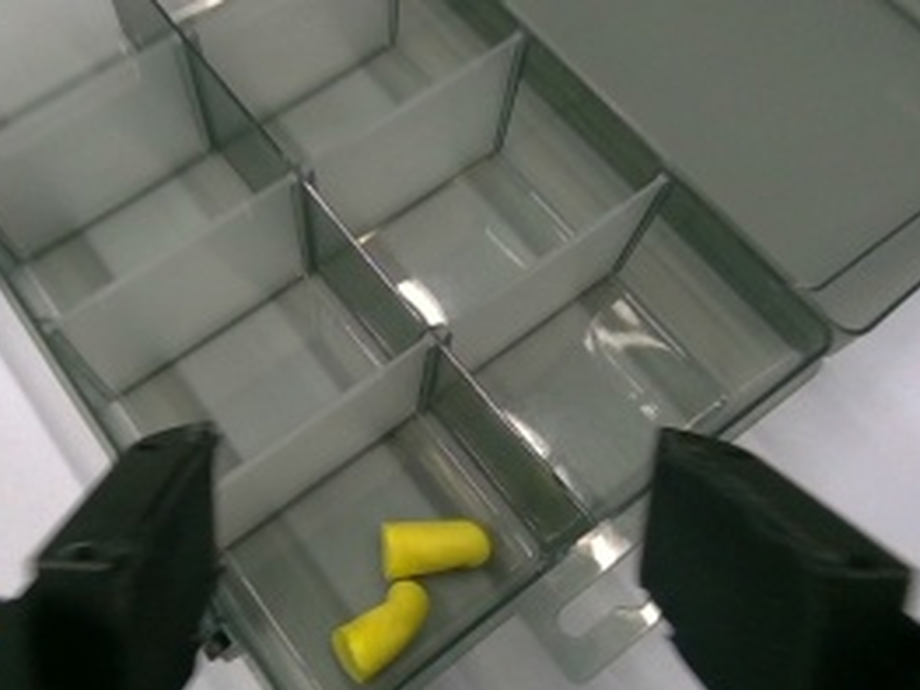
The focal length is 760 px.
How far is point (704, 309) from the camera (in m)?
0.196
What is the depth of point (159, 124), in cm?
19.4
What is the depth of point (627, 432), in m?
0.188
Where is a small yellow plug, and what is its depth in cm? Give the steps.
Position in the image: (369, 639)
Endpoints: (340, 664), (426, 598)
Size in pixels = √((426 - 340)² + (664 - 598)²) = 108 px
Actual size ≈ 2.3 cm
Depth = focal length × actual size / size in pixels = 760 × 2.3 / 108 = 16.2 cm
